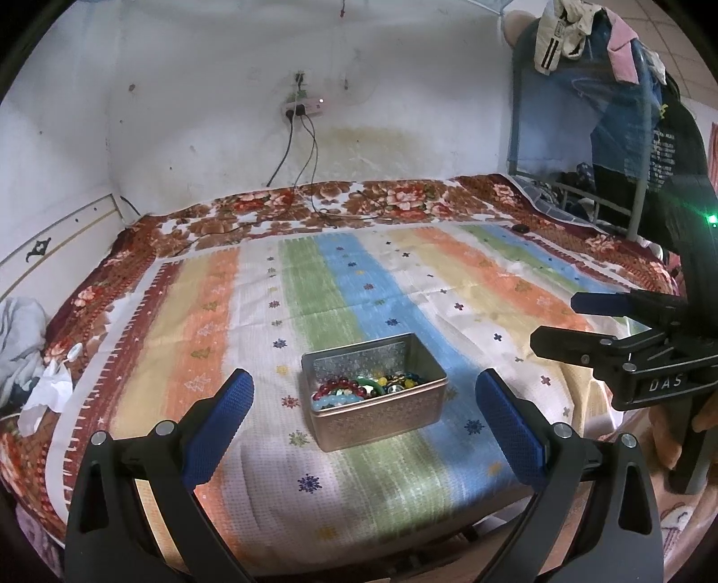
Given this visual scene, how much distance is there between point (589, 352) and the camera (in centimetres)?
10.1

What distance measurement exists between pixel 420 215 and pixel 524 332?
29.39 inches

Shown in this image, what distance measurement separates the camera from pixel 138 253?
72.8 centimetres

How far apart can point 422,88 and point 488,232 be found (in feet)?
2.659

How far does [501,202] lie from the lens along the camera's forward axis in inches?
46.90

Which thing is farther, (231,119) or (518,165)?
(518,165)

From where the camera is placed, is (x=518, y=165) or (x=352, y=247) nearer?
(x=352, y=247)

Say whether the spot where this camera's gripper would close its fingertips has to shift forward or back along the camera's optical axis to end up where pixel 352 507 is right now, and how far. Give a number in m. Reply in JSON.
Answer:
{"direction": "forward", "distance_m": 0.074}

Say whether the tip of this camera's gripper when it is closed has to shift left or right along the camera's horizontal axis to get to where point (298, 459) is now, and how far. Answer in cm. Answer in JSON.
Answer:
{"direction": "left", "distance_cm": 6.8}

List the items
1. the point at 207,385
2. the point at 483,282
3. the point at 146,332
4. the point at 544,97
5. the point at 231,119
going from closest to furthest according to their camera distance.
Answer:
the point at 207,385 < the point at 146,332 < the point at 483,282 < the point at 231,119 < the point at 544,97

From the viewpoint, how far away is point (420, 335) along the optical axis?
431 mm

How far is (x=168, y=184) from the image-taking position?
37.75 inches

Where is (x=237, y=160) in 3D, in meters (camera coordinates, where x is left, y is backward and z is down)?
(0.558, -1.022, -0.601)

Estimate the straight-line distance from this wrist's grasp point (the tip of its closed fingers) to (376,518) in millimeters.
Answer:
188

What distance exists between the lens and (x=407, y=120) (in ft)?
3.688

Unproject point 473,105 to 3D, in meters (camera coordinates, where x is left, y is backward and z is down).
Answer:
(-0.593, -1.140, -1.028)

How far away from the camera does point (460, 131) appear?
1.209m

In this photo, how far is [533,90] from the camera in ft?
3.392

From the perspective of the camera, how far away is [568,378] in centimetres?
31.7

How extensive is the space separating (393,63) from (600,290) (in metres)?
1.254

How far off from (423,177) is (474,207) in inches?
12.55

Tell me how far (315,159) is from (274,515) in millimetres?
1253

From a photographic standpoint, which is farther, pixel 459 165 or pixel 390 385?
pixel 459 165

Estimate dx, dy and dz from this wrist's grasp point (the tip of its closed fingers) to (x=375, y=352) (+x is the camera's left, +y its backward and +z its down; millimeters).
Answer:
(-15, -204, 35)

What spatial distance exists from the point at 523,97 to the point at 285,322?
1.713 m

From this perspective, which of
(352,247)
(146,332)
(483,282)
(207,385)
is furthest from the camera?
(352,247)

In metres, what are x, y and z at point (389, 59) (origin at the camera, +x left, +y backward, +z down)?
(-0.119, -0.930, -1.101)
